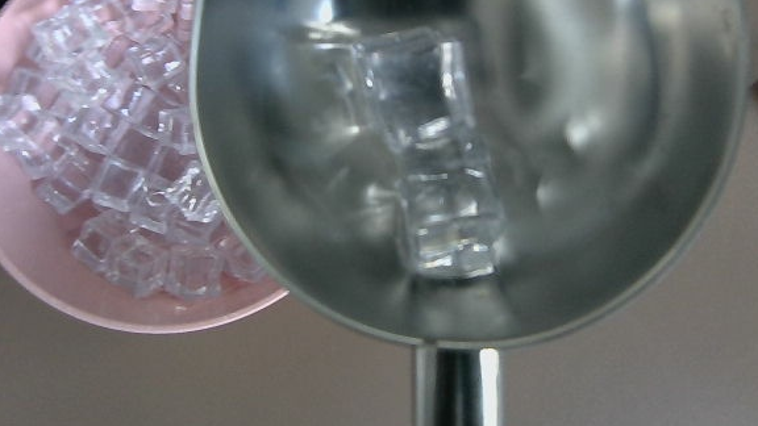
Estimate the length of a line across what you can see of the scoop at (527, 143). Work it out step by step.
True size ≈ 12.1 cm
Edge pixels: (200, 143), (734, 143)
Apparent size = 734 − 200 = 534 px
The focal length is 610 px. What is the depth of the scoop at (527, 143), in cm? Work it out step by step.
Distance = focal length × true size / apparent size = 610 × 12.1 / 534 = 13.8 cm
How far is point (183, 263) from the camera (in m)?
0.314
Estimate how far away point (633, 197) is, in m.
0.136
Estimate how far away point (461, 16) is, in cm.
14.1
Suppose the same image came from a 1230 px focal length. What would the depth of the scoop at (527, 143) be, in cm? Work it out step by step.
Distance = focal length × true size / apparent size = 1230 × 12.1 / 534 = 27.9 cm
